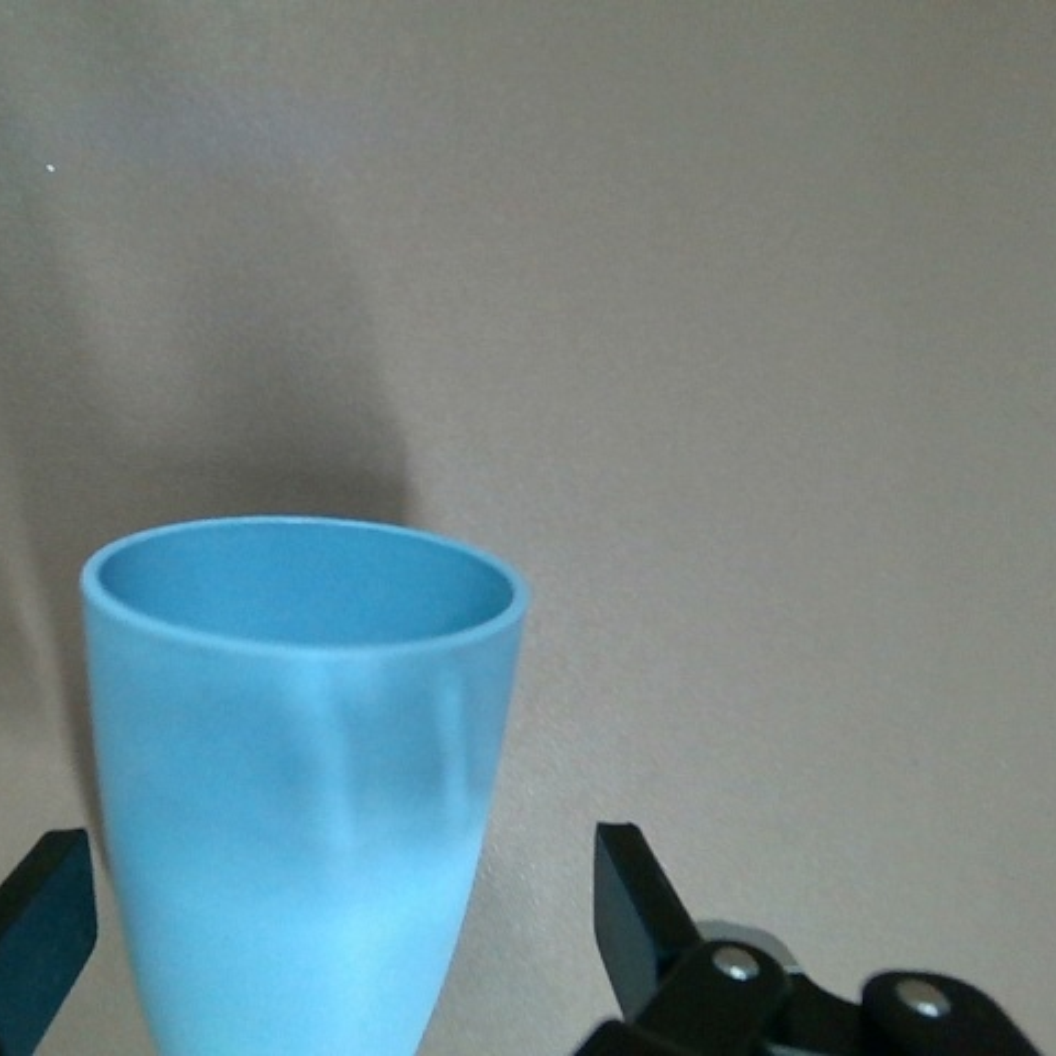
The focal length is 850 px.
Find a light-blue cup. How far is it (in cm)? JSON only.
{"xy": [300, 676], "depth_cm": 12.2}
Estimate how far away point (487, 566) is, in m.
0.17
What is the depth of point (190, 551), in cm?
16.2
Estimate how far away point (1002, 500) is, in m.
0.22
